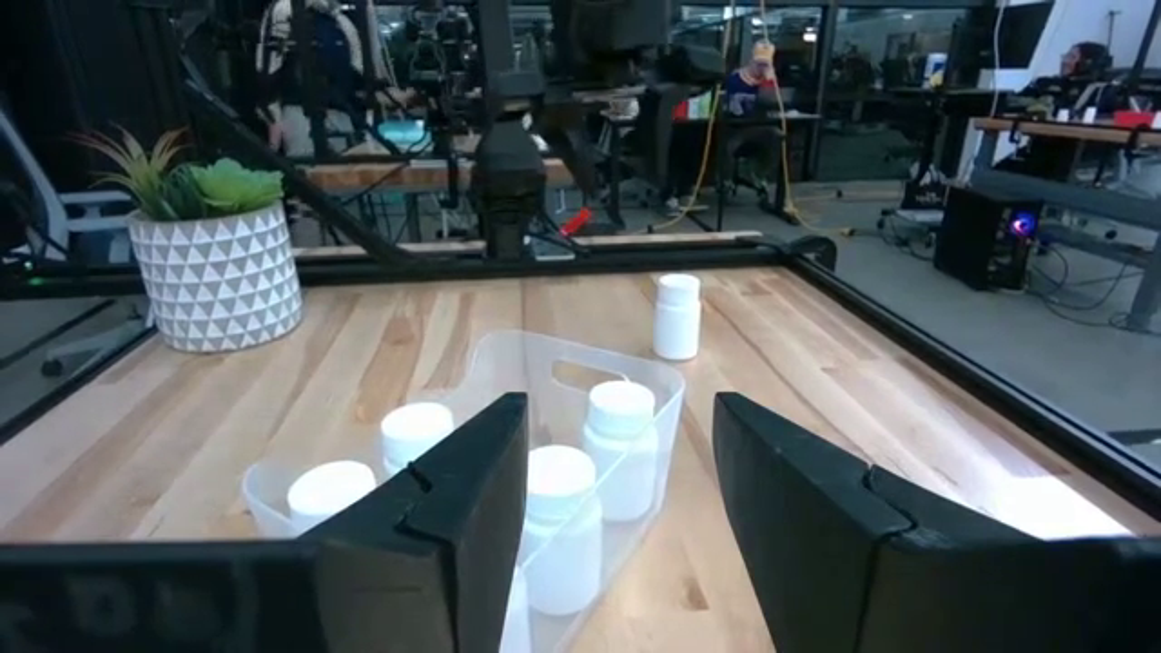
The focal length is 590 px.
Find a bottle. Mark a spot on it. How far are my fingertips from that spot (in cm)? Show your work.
Where the fingertips would meet: at (635, 428), depth: about 10.9 cm
Bottle: at (563, 508), depth: about 25.0 cm
Forward = object depth - fingertip depth = 25.0 - 10.9 = 14.1 cm
Right of the fingertips: about -1.7 cm
Down from the fingertips: about 5.8 cm
Total distance = sqrt(forward^2 + right^2 + down^2) = sqrt(14.1^2 + (-1.7)^2 + 5.8^2) = 15.3 cm
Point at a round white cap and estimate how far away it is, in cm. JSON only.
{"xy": [623, 401], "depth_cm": 31.7}
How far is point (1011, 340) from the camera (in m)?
2.407
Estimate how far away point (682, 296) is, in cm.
51.0
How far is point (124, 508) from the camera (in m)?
0.350
